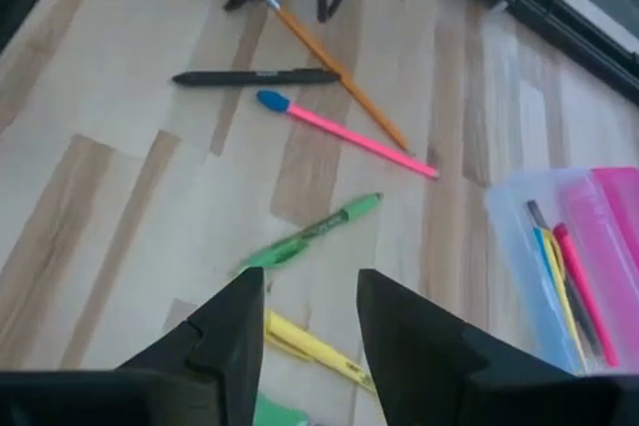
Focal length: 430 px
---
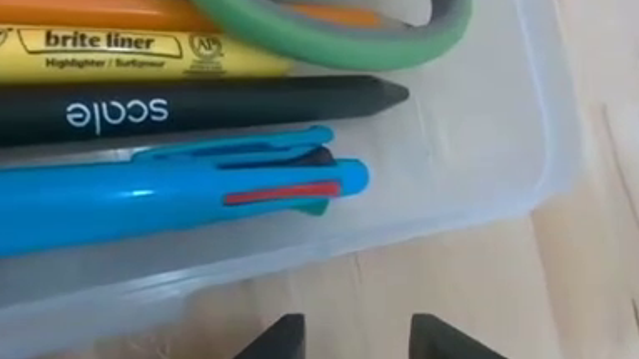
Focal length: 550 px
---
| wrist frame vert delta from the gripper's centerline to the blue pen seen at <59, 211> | Up 30 mm. |
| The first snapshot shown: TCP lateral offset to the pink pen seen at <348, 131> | Right 51 mm. |
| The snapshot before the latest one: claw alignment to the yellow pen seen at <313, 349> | Right 15 mm / down 117 mm. |
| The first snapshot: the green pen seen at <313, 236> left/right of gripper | Right. |
